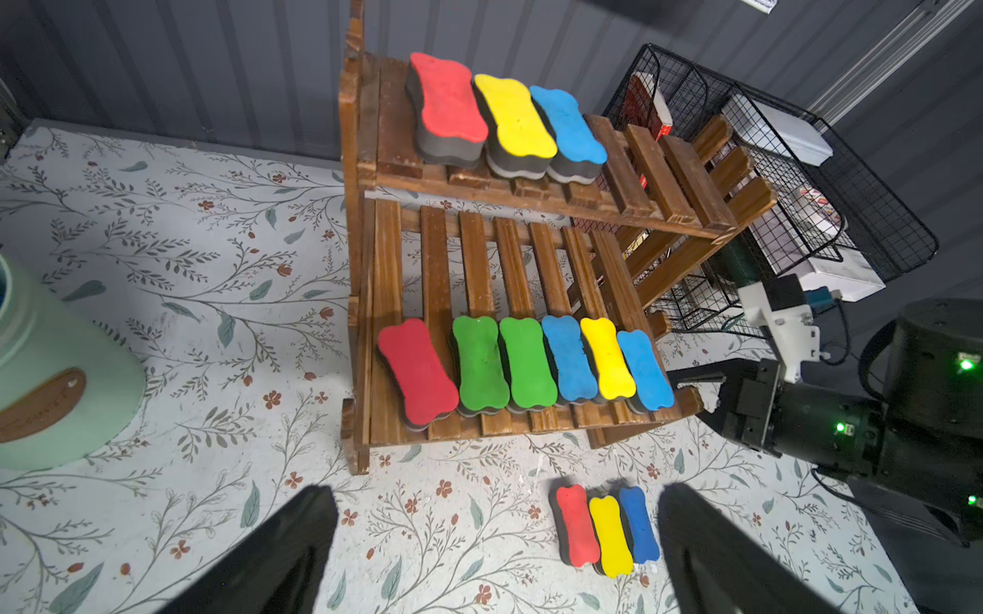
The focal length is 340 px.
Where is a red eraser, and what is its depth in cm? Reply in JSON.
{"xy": [417, 372], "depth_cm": 23.9}
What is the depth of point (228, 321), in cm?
37.4
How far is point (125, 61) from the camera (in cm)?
40.8
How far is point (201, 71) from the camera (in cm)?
42.9
